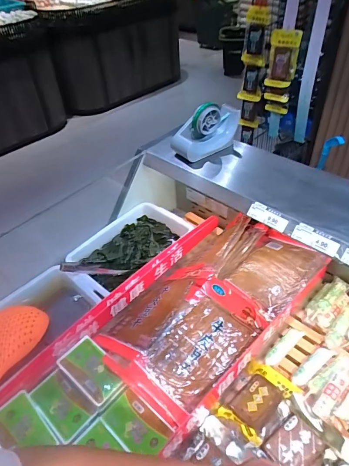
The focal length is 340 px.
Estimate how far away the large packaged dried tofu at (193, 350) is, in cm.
76.4
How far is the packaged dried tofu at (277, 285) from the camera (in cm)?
88.9
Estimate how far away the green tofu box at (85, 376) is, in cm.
73.9
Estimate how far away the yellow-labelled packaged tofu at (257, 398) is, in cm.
73.1
